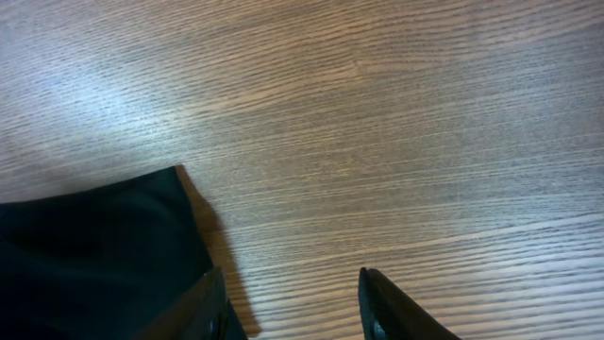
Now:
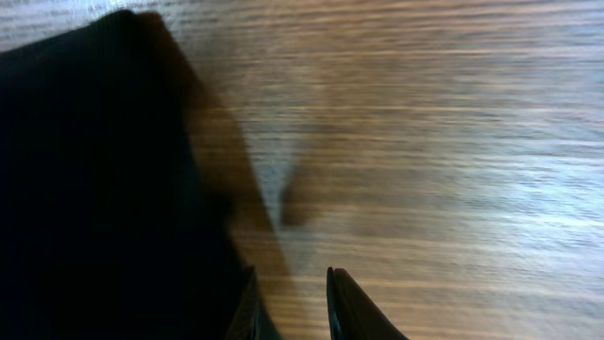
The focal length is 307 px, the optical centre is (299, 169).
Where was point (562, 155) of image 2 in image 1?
[365, 182]
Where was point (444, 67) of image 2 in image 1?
[310, 156]
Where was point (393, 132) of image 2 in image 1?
[299, 183]
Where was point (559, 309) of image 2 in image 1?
[400, 257]
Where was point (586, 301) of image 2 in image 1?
[408, 250]
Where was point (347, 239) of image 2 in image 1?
[293, 237]
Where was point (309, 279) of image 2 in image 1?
[279, 265]
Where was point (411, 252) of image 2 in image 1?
[323, 239]
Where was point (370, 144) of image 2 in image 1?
[291, 189]
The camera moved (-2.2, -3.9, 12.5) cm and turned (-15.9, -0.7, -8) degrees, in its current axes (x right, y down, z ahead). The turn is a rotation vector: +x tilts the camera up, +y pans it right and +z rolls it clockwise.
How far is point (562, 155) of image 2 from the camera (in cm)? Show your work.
Match in image 1: (365, 182)
Lens distortion: small
With the camera's turn undone = (365, 182) rotated by (15.9, 0.7, 8) degrees = (374, 105)
Disparity in x = 374 − 562 = -188 px
Pixels from centre = 374 − 299 = 75 px
Depth = (focal length × move right − pixels from centre × move ahead) ÷ disparity = (307 × (-2.2) − 75 × 12.5) ÷ (-188) = (-675.4 − 937.5) ÷ (-188) = -1612.9 ÷ (-188) = 8.6 cm
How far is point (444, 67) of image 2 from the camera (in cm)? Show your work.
Match in image 1: (310, 156)
Lens distortion: small
With the camera's turn undone = (310, 156) rotated by (15.9, 0.7, 8) degrees = (322, 70)
Disparity in x = 322 − 444 = -122 px
Pixels from centre = 322 − 299 = 23 px
Depth = (focal length × move right − pixels from centre × move ahead) ÷ disparity = (307 × (-2.2) − 23 × 12.5) ÷ (-122) = (-675.4 − 287.5) ÷ (-122) = -962.9 ÷ (-122) = 7.9 cm
